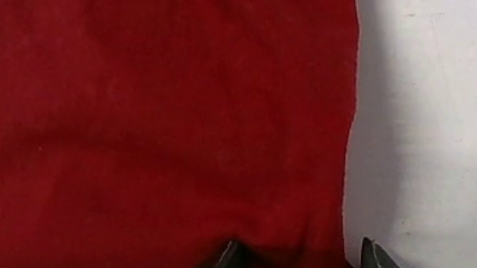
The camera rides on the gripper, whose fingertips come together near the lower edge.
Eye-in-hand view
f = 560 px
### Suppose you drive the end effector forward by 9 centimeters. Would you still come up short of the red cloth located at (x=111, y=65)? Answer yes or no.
no

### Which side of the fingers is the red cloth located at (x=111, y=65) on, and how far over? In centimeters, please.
5.7 centimeters to the left

